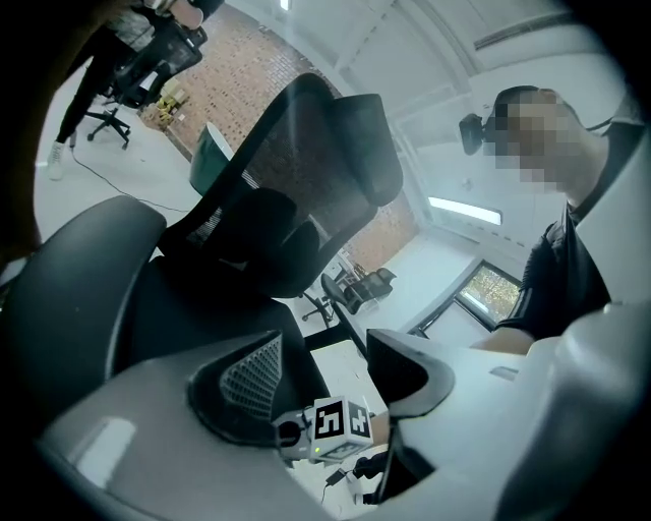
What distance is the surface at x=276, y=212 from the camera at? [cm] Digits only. 36.0
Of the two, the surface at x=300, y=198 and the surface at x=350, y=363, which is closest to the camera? surface at x=300, y=198
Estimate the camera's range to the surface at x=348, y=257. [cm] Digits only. 294.3
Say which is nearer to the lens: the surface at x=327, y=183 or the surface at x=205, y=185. surface at x=327, y=183
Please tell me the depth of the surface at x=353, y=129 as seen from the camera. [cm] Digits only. 32.5
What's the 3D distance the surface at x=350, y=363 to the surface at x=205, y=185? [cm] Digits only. 279.3
